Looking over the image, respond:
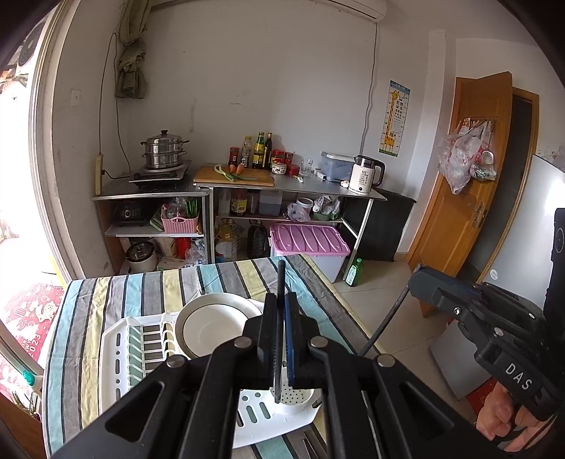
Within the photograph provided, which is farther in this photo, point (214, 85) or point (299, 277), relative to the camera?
point (214, 85)

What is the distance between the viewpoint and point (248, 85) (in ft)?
3.912

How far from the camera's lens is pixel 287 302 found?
10.8 cm

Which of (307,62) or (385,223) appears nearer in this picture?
(307,62)

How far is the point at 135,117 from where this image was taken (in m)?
1.089

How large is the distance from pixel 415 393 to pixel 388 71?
2.067 metres

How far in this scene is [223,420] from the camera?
0.044 meters

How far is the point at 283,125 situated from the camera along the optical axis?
1.387m

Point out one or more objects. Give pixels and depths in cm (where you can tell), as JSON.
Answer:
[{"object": "pink-lidded bin", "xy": [309, 240], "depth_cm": 151.1}, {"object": "white bowl", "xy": [215, 325], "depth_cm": 35.7}, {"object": "white dish rack", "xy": [117, 339], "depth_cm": 31.7}, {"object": "wooden door", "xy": [451, 220], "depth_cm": 130.4}, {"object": "white perforated utensil cup", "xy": [293, 399], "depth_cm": 25.1}, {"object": "striped tablecloth", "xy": [81, 307]}]

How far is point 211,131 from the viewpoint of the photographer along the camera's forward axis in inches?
51.64

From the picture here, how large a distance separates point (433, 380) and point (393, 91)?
7.193 ft

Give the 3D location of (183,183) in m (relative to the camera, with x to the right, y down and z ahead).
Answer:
(-0.549, -0.339, 1.125)

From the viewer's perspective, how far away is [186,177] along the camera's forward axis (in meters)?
1.228

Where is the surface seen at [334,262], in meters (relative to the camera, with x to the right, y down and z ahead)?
(0.382, 0.140, 1.476)

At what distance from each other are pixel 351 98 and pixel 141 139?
5.211ft

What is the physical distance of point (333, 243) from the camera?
5.001ft

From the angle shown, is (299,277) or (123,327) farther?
(299,277)

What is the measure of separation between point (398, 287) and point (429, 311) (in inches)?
15.40
